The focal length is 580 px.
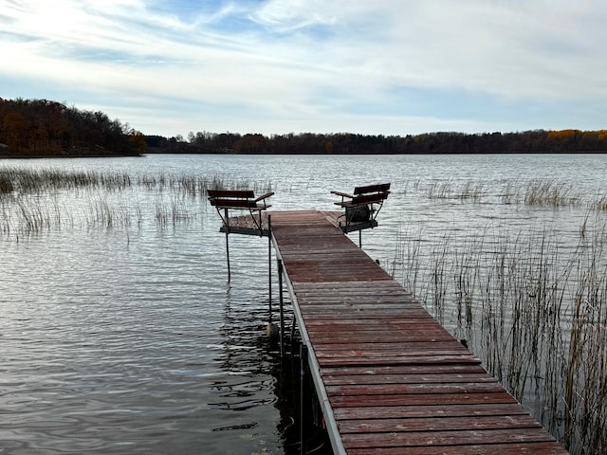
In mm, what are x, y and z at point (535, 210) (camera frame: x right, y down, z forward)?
(9584, -686, 23828)

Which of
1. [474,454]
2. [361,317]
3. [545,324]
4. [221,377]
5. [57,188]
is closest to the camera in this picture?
[474,454]

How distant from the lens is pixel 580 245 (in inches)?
598

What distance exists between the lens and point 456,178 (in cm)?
4941

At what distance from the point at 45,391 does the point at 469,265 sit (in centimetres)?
909

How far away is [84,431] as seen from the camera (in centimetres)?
574

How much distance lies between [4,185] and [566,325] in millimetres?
27096

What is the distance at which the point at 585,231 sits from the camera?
17.7m

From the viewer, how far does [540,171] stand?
199ft

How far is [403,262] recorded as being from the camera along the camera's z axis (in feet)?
44.1

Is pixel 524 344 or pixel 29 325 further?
pixel 29 325

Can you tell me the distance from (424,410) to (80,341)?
6.02 metres

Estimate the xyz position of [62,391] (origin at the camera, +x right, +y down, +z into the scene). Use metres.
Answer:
(-2.78, 1.89, 6.65)

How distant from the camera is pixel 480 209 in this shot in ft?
83.3

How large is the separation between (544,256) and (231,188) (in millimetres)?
21418

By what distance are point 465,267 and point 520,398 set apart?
257 inches

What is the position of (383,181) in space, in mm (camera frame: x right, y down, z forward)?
(6473, -3715, 46562)

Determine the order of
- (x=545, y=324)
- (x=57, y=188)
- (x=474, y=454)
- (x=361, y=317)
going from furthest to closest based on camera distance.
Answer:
(x=57, y=188) → (x=545, y=324) → (x=361, y=317) → (x=474, y=454)

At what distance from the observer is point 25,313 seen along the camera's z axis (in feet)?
31.8

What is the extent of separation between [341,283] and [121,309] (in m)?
4.58

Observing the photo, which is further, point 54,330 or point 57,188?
point 57,188

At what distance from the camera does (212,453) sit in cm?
539

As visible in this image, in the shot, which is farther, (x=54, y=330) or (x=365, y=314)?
(x=54, y=330)
